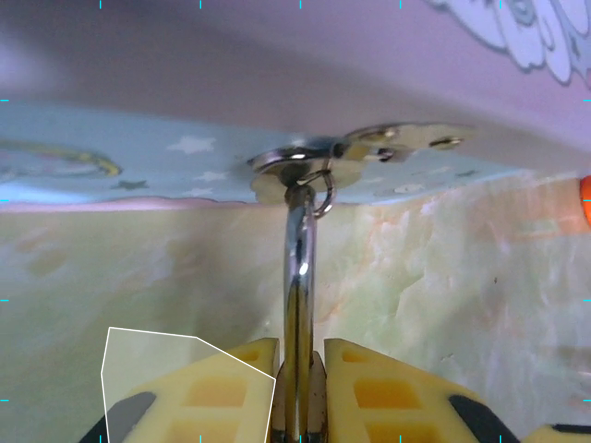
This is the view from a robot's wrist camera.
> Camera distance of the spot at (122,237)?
8.4 centimeters
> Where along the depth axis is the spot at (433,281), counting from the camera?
16.0 centimeters
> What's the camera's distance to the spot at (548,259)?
25.0 centimeters
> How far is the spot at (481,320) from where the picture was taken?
18.1 centimeters
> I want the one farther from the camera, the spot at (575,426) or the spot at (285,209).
The spot at (575,426)
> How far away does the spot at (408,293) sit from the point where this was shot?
14.7 centimeters
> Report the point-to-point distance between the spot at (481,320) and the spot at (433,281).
4.5 centimeters
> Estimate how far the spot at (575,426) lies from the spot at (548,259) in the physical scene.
13.9 centimeters
